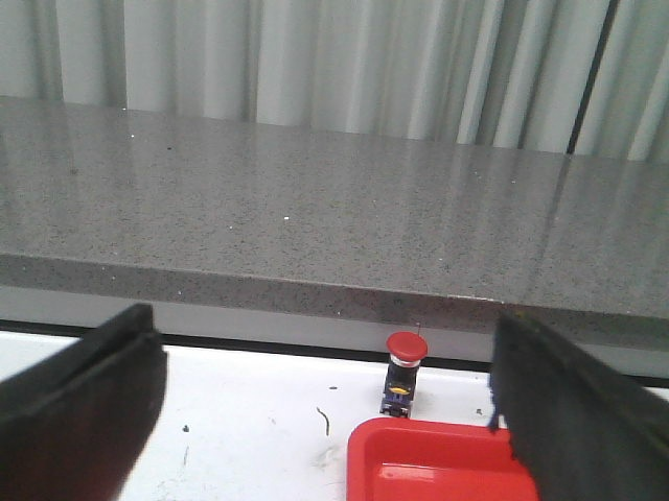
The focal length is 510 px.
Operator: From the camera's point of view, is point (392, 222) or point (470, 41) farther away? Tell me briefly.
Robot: Point (470, 41) is the farther one.
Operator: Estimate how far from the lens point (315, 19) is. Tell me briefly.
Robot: Close to 104.1 centimeters.
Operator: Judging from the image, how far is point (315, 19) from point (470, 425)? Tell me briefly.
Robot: roughly 85.1 centimeters
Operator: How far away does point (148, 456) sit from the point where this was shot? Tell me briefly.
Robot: It's roughly 43.2 centimeters from the lens.
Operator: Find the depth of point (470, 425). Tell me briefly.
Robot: 45.4 centimeters, roughly.
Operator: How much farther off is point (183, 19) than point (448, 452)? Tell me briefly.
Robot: That's about 59.6 centimeters.
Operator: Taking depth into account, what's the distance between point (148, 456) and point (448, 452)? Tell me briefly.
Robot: Around 25.4 centimeters, point to point.
